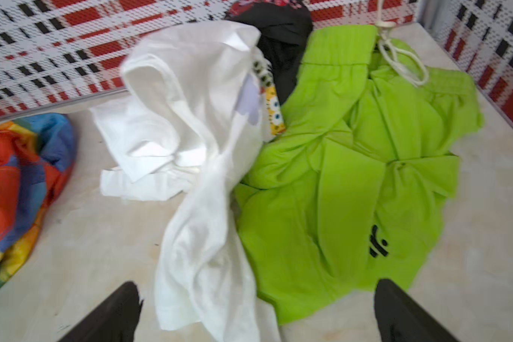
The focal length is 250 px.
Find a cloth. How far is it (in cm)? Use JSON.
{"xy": [344, 190], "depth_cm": 27.9}
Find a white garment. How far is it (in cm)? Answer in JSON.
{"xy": [189, 120], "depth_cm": 20.7}
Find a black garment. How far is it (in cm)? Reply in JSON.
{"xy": [276, 11], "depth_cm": 31.6}
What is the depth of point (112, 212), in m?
0.383
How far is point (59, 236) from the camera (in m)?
0.377
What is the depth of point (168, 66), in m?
0.164
